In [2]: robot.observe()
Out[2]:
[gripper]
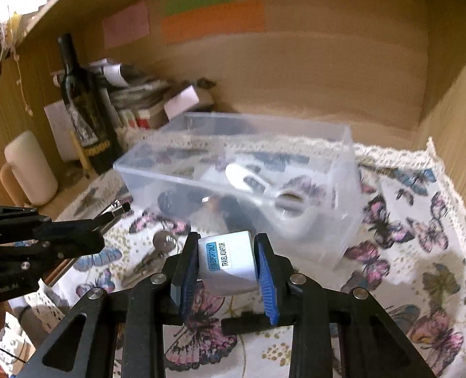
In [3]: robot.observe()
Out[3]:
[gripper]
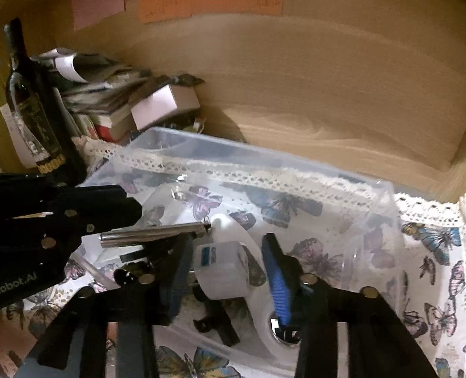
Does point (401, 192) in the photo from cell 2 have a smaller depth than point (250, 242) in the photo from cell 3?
nope
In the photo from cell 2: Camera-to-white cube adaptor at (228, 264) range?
0.097 m
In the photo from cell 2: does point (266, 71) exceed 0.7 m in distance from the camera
nope
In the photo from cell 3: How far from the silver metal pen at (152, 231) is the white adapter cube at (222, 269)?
0.072 m
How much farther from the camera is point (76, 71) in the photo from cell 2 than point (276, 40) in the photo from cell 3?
0.039 m
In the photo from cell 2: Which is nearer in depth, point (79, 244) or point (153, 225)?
point (79, 244)
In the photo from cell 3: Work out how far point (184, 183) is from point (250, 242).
0.122 m
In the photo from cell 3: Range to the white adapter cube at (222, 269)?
0.119 m
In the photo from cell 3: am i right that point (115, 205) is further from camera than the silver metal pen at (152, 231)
nope
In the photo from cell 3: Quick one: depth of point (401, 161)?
0.247 m
